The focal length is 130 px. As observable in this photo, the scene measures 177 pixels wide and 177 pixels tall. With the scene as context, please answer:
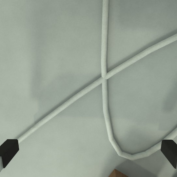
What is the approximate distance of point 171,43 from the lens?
0.316 ft

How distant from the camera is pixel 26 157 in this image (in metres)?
0.12

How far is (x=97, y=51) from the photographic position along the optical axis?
10.2 cm

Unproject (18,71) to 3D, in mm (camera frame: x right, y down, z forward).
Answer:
(-57, -14, 109)

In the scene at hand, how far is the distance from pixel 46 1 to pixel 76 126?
0.333ft

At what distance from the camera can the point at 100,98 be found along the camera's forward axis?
0.356 feet

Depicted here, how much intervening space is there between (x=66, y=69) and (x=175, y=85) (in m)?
0.09

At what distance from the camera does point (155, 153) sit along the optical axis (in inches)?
4.49

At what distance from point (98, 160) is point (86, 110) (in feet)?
0.16

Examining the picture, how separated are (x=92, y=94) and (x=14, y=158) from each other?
0.10 meters

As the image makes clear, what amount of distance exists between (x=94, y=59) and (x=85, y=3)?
4.0 cm

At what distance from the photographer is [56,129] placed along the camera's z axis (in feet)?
0.38

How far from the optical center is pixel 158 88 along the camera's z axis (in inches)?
4.07

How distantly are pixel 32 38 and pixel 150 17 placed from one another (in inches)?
3.54

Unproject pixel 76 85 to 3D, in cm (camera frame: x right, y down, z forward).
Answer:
(-0.9, -0.3, 10.8)

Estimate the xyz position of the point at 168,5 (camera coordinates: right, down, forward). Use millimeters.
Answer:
(56, -59, 92)

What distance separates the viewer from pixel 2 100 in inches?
4.55

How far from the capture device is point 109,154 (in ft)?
0.39
